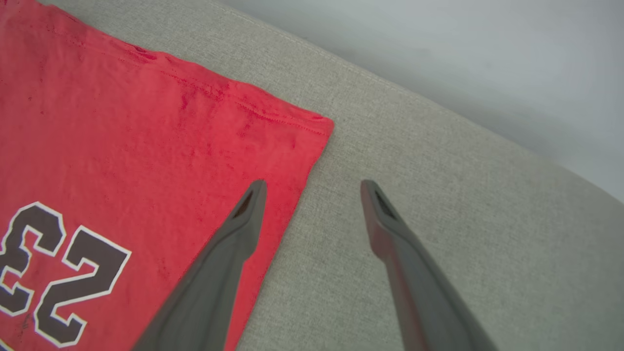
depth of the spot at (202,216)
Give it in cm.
17.9 centimeters from the camera.

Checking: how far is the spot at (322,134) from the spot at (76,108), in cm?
About 20.2 centimeters apart.

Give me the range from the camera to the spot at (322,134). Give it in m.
About 0.201 meters from the camera.

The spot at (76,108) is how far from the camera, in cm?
Around 18.4 centimeters.

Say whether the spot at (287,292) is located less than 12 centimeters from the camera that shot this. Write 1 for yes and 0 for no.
0

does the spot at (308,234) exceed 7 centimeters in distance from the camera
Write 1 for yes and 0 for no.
1

